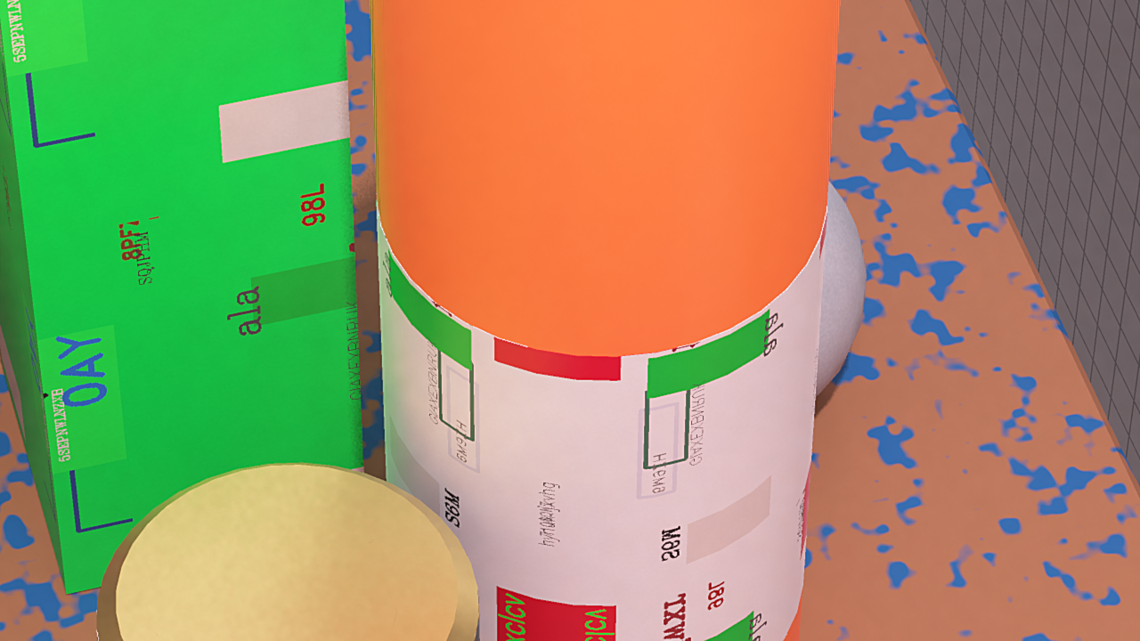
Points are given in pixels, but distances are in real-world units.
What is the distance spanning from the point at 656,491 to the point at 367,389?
0.600 ft

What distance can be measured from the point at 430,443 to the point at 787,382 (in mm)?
72

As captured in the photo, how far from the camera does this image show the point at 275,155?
3.214 feet

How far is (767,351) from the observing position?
92.1cm

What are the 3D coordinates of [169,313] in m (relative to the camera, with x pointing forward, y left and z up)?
(1.005, 0.084, 0.001)

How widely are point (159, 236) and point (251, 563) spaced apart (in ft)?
0.301

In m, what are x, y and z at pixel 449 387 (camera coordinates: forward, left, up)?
(0.926, 0.023, -0.013)

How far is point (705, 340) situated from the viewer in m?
0.906

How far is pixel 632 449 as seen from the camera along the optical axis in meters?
0.922

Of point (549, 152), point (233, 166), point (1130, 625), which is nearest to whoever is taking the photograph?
point (549, 152)

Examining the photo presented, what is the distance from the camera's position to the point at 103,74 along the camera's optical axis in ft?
3.114

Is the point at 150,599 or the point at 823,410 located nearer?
the point at 150,599

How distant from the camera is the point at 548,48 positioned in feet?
2.773

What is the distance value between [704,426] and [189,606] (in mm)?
105

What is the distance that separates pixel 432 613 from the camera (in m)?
0.918

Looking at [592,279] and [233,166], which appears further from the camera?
[233,166]

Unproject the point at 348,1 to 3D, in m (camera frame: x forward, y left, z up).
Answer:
(1.191, 0.055, 0.080)

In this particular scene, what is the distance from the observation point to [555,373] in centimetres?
90.7

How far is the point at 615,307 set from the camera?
892 mm

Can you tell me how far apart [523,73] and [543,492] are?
0.373ft

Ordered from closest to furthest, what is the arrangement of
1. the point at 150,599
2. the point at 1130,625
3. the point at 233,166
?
the point at 150,599, the point at 233,166, the point at 1130,625
